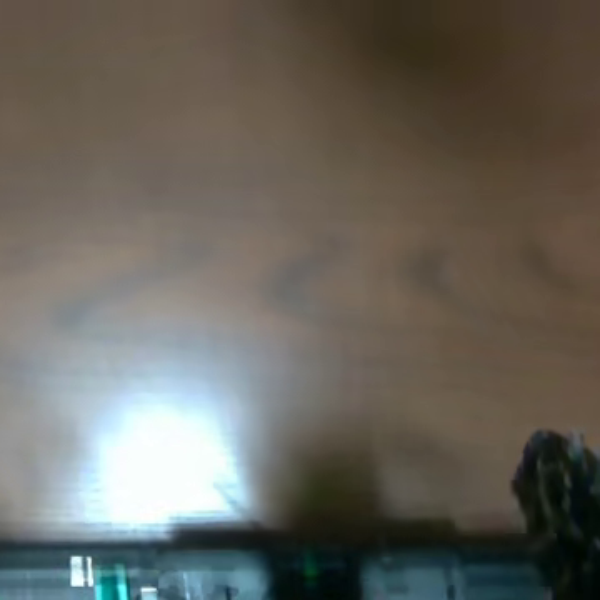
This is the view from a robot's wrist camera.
Estimate how much forward motion is left before the fingertips come level with the dark base rail @ x=229, y=539. (in millimeters)
200 mm.

wrist cam: the dark base rail @ x=229, y=539 above or below the jaws' center line, how far
(in millimeters)
Down by 238 mm.

How far is the dark base rail @ x=229, y=539 displaced sideways from the gripper fingers? (in millimeters)
Left by 3 mm.

